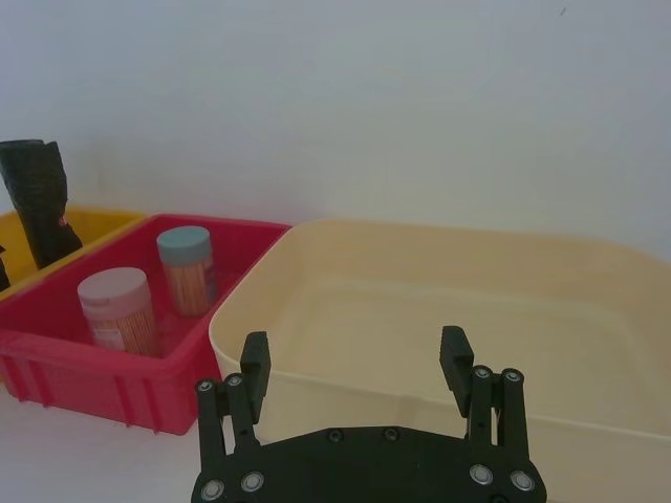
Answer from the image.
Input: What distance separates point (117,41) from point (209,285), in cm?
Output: 29 centimetres or so.
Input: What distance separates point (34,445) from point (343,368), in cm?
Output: 23 centimetres or so.
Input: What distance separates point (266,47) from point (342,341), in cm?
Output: 30 centimetres or so.
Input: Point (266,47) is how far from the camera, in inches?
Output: I'd estimate 16 inches.
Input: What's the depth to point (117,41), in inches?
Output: Maybe 17 inches.
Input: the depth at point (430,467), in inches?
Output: 4 inches from the camera.
